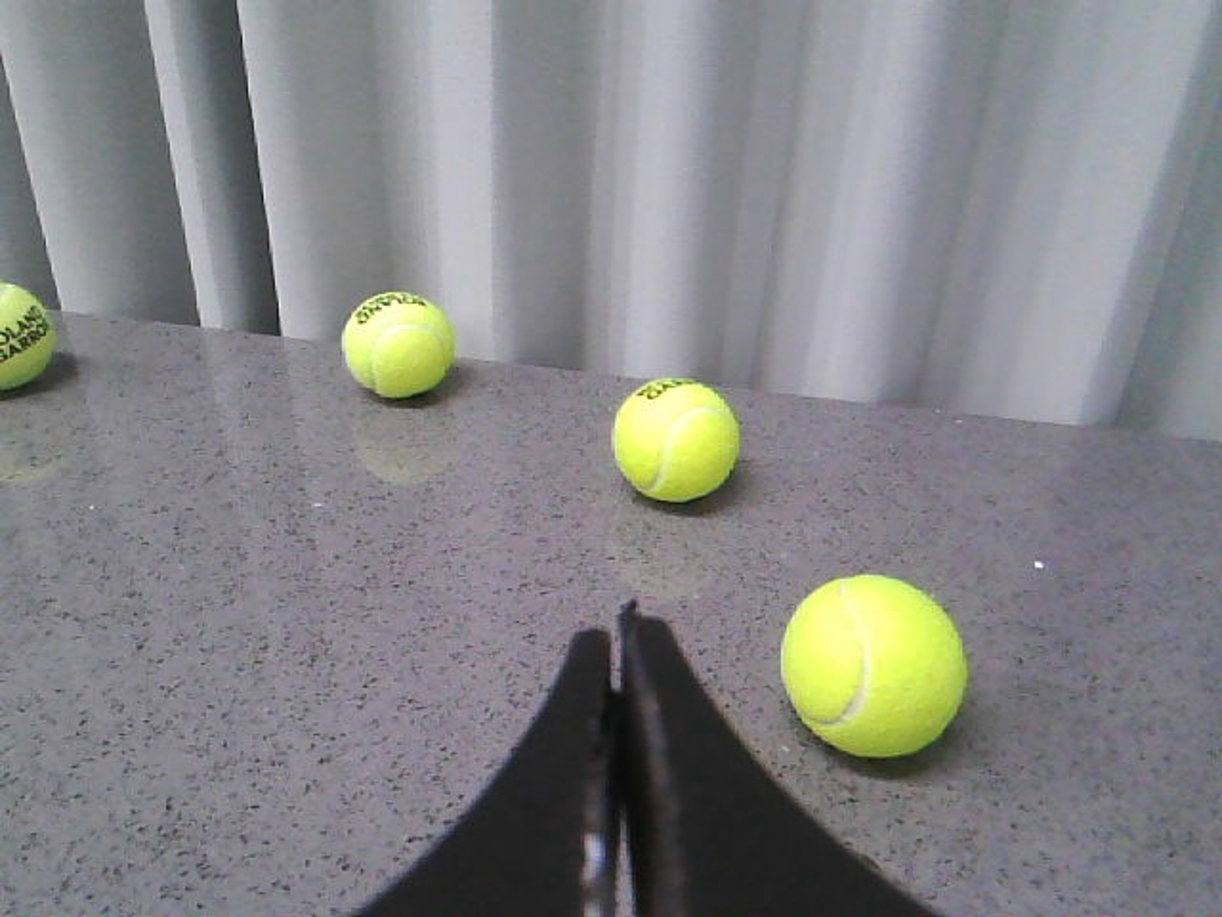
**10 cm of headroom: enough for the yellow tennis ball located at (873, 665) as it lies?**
Yep

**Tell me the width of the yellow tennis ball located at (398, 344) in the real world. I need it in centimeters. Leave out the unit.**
6.7

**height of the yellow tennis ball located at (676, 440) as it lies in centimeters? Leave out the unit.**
6.3

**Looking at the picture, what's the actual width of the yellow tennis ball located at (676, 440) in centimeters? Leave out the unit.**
6.5

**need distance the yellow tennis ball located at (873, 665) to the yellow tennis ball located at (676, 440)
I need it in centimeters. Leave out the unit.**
17.5

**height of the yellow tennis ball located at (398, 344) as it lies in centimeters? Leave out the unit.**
6.3

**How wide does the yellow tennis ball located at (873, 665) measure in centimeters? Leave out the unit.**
6.6

